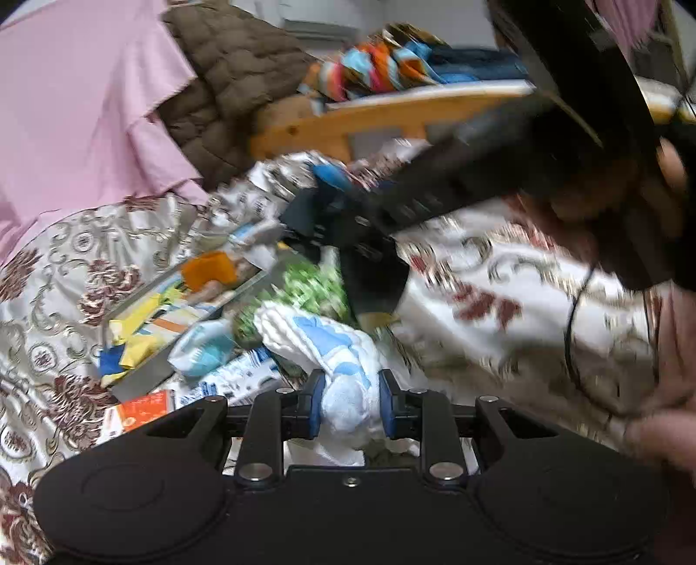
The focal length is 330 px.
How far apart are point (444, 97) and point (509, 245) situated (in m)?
0.34

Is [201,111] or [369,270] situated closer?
[369,270]

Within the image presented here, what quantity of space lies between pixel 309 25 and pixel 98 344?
177.6 centimetres

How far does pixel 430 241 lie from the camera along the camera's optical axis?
0.39 meters

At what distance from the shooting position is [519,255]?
30.6 centimetres

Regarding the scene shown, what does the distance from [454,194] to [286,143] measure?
0.72 metres

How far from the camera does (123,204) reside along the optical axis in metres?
0.58

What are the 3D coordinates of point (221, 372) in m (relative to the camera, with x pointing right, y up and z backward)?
(-0.123, -0.067, -0.283)

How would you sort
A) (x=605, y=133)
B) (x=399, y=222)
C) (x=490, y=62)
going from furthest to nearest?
(x=490, y=62) > (x=399, y=222) > (x=605, y=133)

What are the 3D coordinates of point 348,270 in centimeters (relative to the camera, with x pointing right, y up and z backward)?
(-0.3, 1.9, -20.3)

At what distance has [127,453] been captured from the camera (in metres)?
0.05

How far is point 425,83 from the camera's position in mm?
514

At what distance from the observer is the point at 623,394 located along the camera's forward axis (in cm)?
16.5

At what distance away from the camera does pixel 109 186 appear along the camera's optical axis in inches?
29.90

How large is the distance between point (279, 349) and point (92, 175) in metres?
1.04

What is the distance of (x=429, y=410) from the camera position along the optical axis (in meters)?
0.09

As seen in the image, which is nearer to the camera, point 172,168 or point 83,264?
point 83,264

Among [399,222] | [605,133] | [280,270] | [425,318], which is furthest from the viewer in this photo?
[280,270]

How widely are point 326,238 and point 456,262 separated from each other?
0.21 metres

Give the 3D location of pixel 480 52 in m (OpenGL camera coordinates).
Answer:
(0.302, 0.584, -0.557)

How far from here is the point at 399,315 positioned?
0.28m

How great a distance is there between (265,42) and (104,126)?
57.9cm

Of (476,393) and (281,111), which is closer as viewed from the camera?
(476,393)
